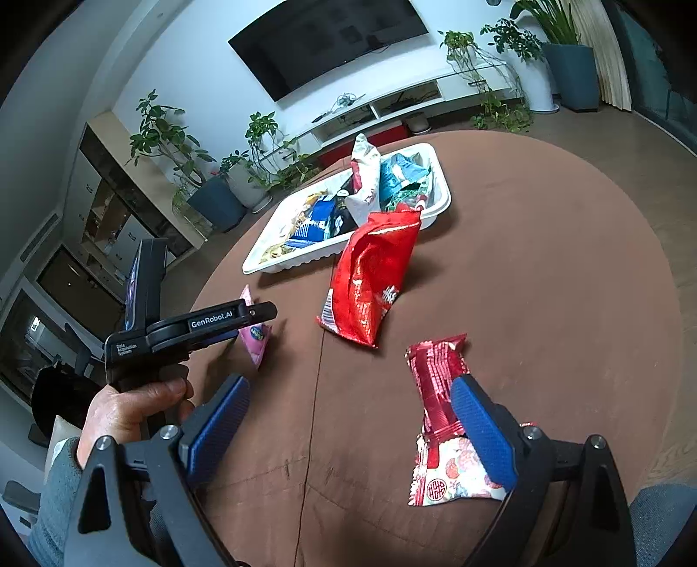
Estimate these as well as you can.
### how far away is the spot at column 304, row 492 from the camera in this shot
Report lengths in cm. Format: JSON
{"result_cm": 13.4}

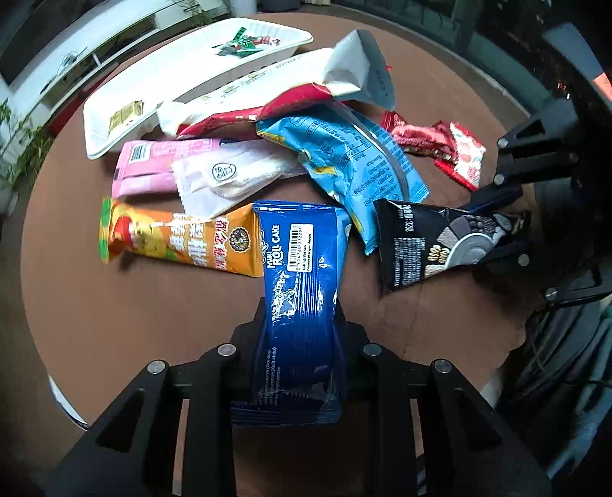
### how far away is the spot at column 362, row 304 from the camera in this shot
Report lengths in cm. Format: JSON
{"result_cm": 13.9}

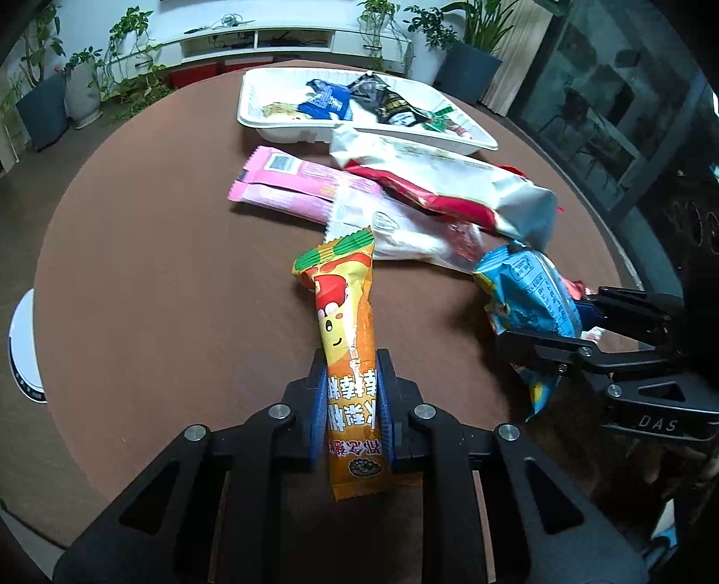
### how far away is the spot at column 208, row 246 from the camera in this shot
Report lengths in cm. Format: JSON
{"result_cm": 17.2}

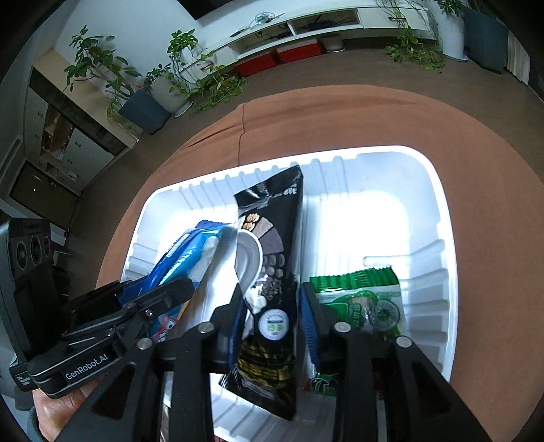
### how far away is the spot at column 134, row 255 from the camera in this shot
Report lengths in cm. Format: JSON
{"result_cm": 19.3}

